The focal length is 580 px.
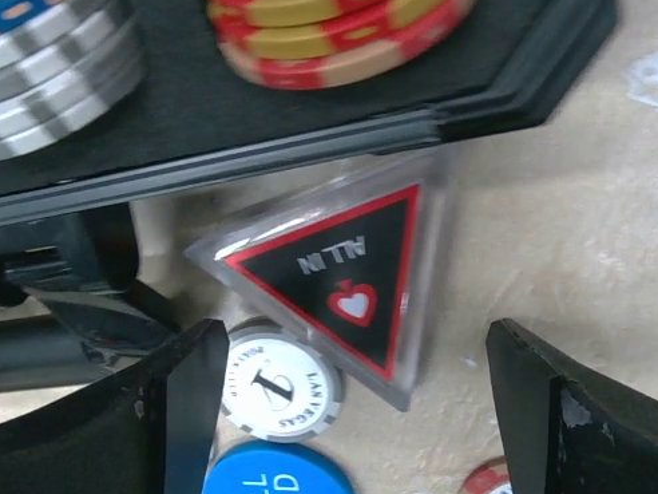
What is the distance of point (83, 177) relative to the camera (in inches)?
3.94

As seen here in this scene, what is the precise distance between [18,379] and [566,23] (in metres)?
0.156

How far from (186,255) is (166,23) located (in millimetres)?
80

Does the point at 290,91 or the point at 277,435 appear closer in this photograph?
the point at 290,91

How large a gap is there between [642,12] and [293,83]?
0.085 m

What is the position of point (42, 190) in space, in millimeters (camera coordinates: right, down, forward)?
(-48, -9, 101)

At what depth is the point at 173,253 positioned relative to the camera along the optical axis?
0.527 ft

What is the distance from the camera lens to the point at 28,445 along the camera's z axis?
0.071 m

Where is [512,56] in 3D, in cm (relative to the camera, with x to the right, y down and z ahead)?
(2.6, -2.6, 8.0)

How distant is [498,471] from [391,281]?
6.8cm

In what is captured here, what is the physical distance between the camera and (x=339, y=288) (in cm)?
14.4

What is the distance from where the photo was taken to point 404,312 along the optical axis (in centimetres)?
14.3

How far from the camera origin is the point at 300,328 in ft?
0.501

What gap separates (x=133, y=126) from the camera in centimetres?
9.4

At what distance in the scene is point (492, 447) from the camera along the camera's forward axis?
0.162 meters

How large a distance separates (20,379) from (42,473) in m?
0.108

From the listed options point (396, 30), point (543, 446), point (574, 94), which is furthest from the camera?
point (574, 94)

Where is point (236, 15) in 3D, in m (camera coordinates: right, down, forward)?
(-0.012, -0.031, 0.079)

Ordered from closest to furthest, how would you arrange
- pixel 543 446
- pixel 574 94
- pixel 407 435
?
pixel 543 446
pixel 574 94
pixel 407 435

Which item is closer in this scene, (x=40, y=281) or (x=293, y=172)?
(x=40, y=281)

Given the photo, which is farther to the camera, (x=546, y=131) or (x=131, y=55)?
(x=546, y=131)

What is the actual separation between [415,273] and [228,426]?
0.265 ft

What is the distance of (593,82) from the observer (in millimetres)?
125
